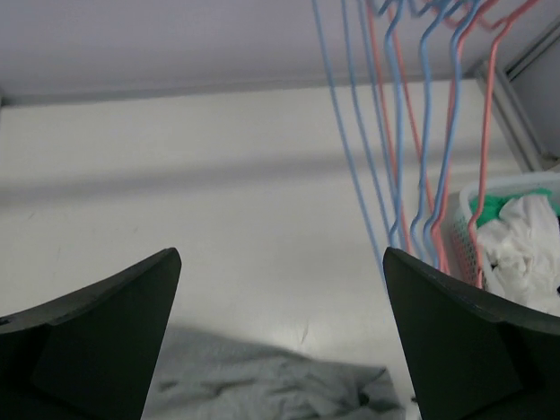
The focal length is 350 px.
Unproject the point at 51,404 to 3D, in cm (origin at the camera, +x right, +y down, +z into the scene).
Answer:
(-4.6, 4.0, 7.1)

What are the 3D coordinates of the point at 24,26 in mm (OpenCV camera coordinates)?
(-373, -268, 517)

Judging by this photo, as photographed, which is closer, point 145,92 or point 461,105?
point 145,92

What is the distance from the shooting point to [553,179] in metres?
0.612

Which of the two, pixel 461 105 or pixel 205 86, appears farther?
pixel 461 105

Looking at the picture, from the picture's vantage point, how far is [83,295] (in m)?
0.093

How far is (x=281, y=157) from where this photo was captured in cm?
65.9

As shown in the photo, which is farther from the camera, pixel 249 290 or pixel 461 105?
pixel 461 105

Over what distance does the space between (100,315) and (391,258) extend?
10.5 cm

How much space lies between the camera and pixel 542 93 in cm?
80.5

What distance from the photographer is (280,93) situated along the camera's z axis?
712mm

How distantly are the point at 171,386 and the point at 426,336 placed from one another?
47.2cm

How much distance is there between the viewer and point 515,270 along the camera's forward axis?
51.3 cm

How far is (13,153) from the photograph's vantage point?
58.7 centimetres

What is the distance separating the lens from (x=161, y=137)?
638mm

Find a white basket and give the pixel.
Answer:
(464, 231)

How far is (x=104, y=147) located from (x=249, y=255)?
0.317 meters

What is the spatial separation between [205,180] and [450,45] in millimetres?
561
